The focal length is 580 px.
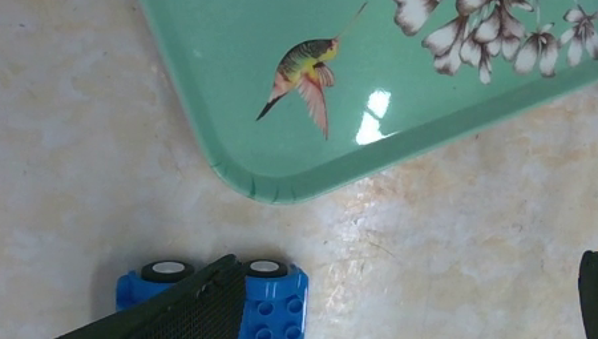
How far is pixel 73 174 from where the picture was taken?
295 millimetres

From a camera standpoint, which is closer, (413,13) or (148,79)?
(148,79)

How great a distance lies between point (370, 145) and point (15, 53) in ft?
0.566

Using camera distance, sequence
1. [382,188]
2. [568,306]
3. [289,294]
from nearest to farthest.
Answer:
1. [289,294]
2. [382,188]
3. [568,306]

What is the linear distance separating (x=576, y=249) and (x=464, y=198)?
111mm

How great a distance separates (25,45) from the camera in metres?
0.280

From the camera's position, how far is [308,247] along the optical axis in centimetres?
33.5

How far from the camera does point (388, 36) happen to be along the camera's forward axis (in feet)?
1.041

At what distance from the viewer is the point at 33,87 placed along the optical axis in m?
0.284

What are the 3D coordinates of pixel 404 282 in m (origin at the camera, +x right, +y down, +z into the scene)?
(0.067, 0.072, 0.357)

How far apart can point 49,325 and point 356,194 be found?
16.9 cm

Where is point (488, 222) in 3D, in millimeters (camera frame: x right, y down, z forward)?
(125, 35, 365)

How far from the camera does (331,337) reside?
349mm

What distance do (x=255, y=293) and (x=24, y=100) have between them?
0.137m

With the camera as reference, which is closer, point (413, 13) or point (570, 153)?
point (413, 13)

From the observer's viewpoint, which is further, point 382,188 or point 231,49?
point 382,188

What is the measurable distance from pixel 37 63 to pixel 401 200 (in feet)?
0.649

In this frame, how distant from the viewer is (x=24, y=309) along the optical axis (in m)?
0.301

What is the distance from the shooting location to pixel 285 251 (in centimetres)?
33.1

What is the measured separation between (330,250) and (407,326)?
79mm

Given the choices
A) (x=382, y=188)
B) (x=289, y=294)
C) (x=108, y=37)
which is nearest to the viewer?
(x=108, y=37)

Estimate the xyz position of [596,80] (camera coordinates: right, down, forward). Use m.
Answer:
(0.196, -0.060, 0.355)

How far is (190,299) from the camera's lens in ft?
0.385
